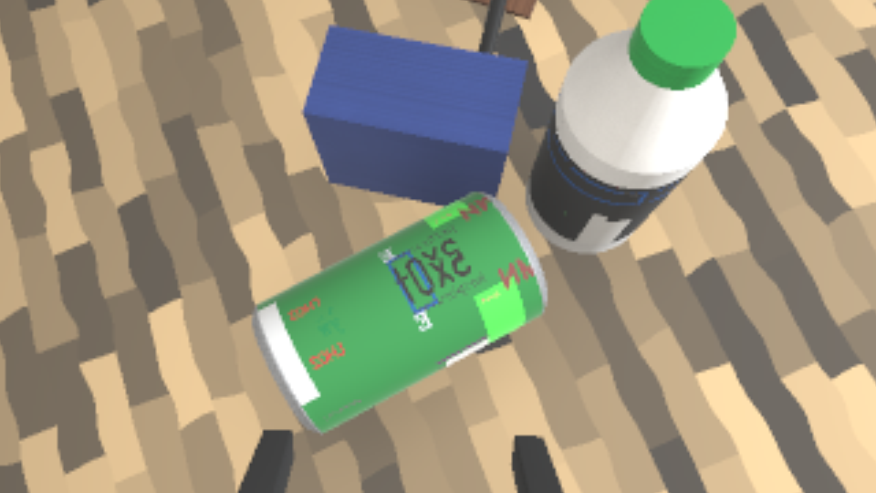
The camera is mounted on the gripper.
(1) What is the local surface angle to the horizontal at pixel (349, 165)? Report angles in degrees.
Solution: 90
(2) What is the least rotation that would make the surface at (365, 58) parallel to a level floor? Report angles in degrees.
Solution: 0
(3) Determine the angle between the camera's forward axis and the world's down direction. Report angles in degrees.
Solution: 18
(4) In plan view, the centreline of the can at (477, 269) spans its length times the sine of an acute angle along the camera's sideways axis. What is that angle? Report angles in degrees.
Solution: 60
